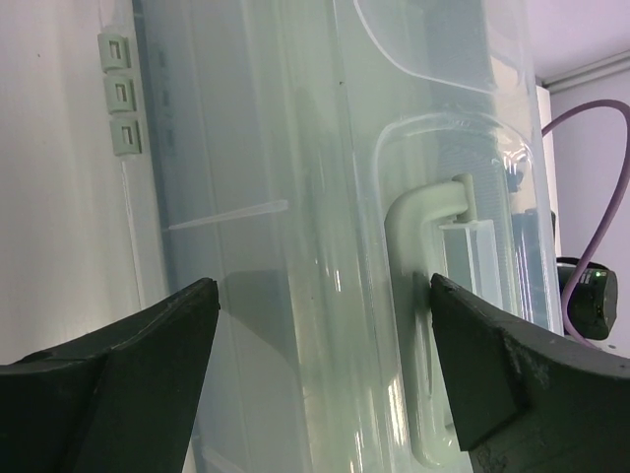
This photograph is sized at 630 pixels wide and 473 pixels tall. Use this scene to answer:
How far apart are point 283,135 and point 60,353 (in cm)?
8.5

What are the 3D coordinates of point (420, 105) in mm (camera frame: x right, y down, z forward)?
(42, -54, 159)

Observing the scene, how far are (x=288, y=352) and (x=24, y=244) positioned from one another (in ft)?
0.69

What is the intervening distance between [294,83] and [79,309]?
0.23m

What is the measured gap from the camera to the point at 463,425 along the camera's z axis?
4.39 inches

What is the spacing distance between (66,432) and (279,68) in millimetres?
111

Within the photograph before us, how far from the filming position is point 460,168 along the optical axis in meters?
0.17

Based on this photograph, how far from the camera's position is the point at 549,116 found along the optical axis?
2.553ft

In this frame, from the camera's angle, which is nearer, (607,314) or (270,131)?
(270,131)

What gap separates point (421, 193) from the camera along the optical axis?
0.15 meters

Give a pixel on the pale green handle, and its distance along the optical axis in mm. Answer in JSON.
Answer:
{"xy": [417, 325], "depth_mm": 147}

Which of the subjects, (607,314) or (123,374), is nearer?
(123,374)

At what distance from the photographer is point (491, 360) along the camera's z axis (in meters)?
0.09

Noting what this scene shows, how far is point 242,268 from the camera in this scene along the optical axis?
142 millimetres

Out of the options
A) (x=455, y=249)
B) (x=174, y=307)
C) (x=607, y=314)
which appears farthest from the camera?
(x=607, y=314)

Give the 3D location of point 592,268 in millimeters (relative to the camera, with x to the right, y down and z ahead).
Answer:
(276, 32, 386)

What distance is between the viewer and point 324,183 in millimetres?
126

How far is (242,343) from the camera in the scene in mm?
146
